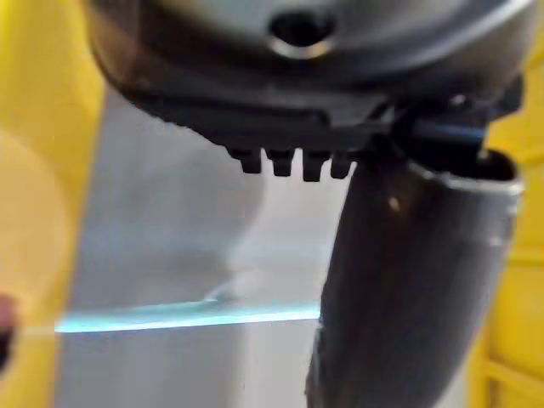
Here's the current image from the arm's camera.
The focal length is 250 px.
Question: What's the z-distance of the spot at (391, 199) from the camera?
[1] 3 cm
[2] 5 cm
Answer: [2] 5 cm

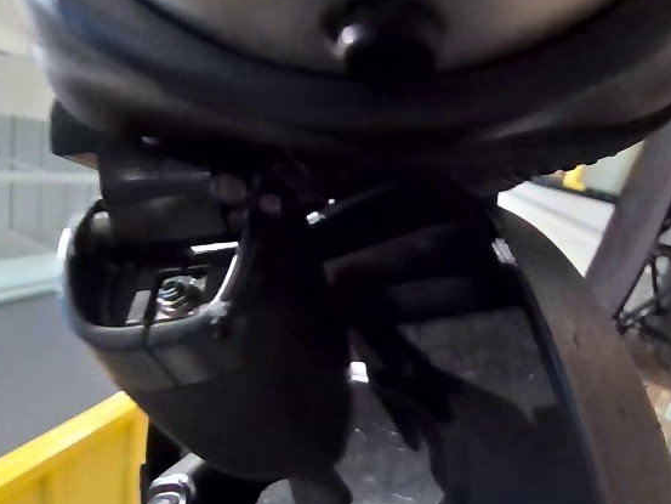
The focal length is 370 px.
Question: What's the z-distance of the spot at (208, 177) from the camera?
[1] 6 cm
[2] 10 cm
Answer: [1] 6 cm

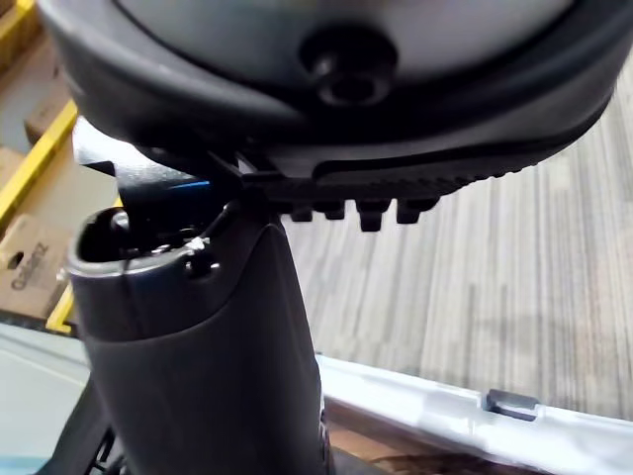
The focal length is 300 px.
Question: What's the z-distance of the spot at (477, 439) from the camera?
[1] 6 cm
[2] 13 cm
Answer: [2] 13 cm

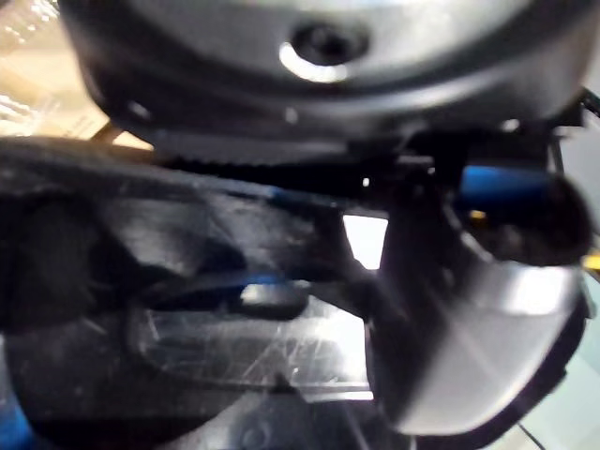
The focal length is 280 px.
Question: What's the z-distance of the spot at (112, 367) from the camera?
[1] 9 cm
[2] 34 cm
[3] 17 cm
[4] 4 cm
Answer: [1] 9 cm

